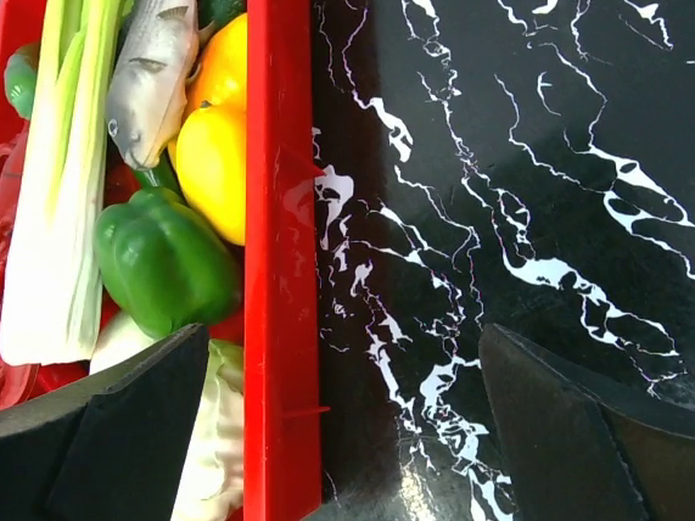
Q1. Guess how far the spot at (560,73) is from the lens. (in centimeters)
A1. 25.8 centimeters

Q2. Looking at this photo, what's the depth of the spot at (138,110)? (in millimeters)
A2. 267 millimeters

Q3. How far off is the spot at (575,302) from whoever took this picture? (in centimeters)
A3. 23.3 centimeters

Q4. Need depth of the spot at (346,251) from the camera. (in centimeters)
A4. 30.0 centimeters

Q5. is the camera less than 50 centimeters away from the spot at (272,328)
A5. yes

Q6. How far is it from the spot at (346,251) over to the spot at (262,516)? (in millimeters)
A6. 156 millimeters

